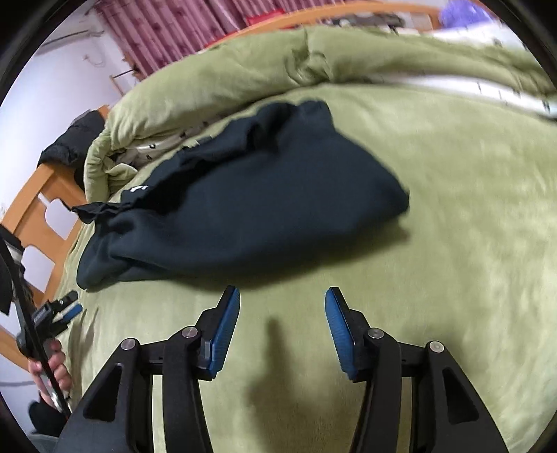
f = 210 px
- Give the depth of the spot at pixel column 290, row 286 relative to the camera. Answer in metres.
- Depth: 0.162m.
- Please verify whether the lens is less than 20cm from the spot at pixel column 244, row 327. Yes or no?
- Yes.
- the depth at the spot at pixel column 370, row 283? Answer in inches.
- It's 5.5in away.
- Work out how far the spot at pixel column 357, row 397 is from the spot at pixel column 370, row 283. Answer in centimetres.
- I'd say 7.9cm.
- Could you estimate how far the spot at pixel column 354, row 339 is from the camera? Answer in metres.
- Roughly 0.074m.
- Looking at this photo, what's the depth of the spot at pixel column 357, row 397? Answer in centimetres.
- Roughly 9.7cm from the viewpoint.
